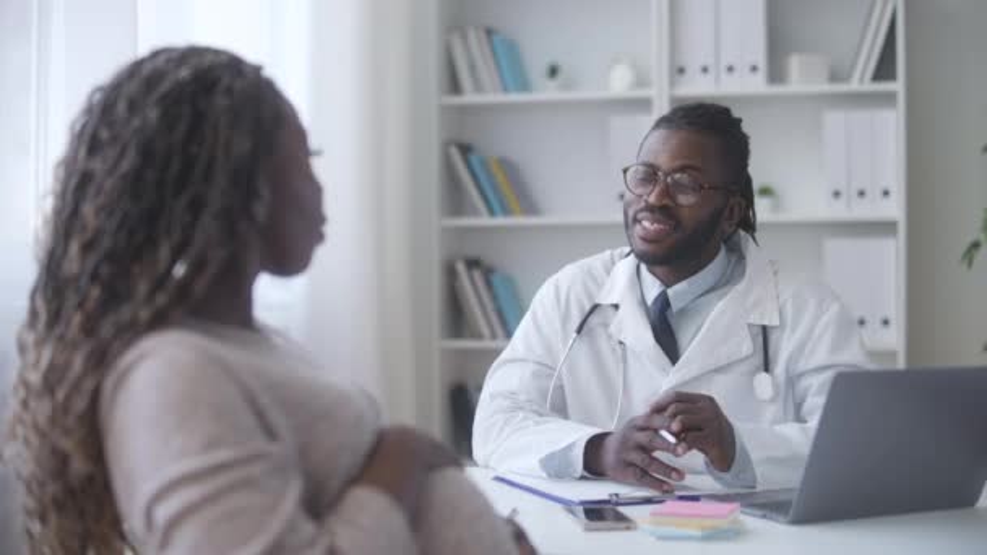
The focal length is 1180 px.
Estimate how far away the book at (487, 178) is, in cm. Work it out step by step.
Opposite edges: (471, 151), (501, 215)
Physical span ≈ 23.2 cm
Span in pixels = √((501 - 471)² + (215 - 151)²) = 71 px
Distance = focal length · physical span / span in pixels = 1180 · 23.2 / 71 = 385.6 cm
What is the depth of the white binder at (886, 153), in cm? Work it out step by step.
Opposite edges: (884, 108), (884, 209)
Physical span ≈ 30.4 cm
Span in pixels = 209 - 108 = 101 px
Distance = focal length · physical span / span in pixels = 1180 · 30.4 / 101 = 355.2 cm
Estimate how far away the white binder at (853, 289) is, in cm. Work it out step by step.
Opposite edges: (855, 238), (865, 342)
Physical span ≈ 31.7 cm
Span in pixels = √((865 - 855)² + (342 - 238)²) = 104 px
Distance = focal length · physical span / span in pixels = 1180 · 31.7 / 104 = 359.7 cm
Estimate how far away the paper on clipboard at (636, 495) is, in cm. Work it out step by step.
Opposite edges: (493, 480), (746, 495)
Physical span ≈ 34.6 cm
Span in pixels = √((746 - 493)² + (495 - 480)²) = 253 px
Distance = focal length · physical span / span in pixels = 1180 · 34.6 / 253 = 161.4 cm
